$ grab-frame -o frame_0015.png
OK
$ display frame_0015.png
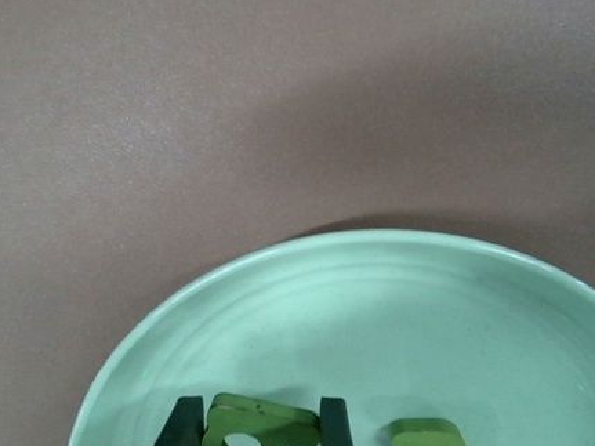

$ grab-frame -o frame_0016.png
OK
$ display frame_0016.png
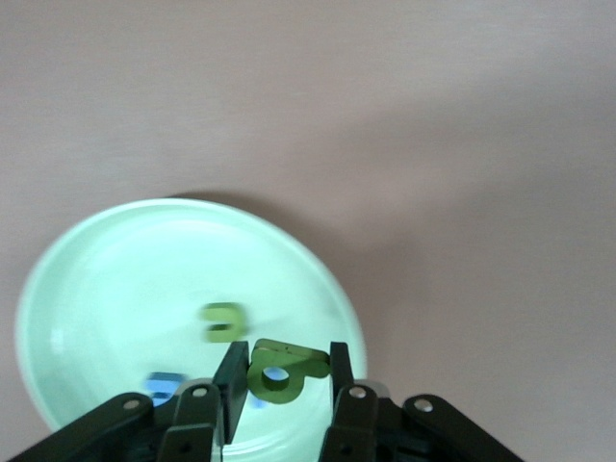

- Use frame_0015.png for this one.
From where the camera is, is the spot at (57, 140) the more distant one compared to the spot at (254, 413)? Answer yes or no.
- yes
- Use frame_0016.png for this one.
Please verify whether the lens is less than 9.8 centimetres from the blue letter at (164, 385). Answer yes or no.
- no
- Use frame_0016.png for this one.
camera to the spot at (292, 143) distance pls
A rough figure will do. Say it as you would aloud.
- twenty-one centimetres
